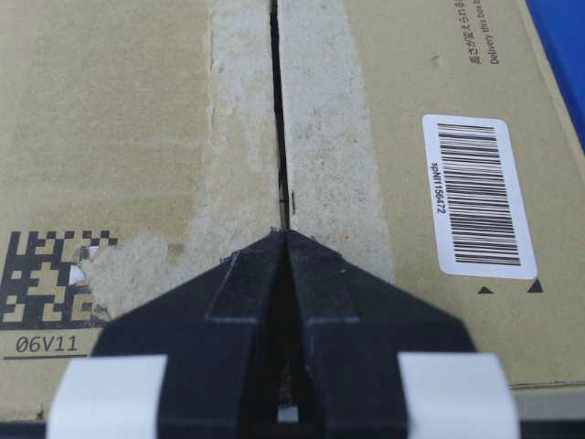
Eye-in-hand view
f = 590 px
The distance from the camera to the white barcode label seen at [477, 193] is 0.187 m.
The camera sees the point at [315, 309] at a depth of 0.103 m.
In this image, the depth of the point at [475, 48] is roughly 0.219 m.
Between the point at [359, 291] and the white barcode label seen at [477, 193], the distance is 0.093 m.
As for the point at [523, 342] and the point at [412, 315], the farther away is the point at [523, 342].
